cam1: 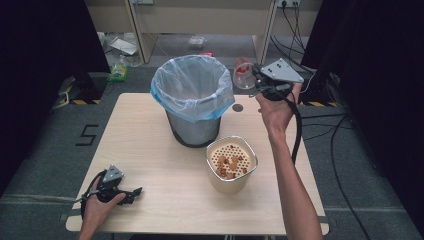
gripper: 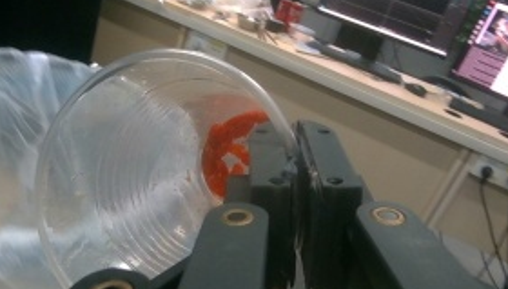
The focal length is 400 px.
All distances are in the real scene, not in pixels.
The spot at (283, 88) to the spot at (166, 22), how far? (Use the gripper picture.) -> Looks like 0.58 metres.
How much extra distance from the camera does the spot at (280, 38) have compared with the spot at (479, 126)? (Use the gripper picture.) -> 0.22 metres behind.
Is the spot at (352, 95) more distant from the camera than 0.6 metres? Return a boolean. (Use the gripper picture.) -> True
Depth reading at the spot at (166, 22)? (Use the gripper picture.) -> Roughly 1.64 metres from the viewpoint.
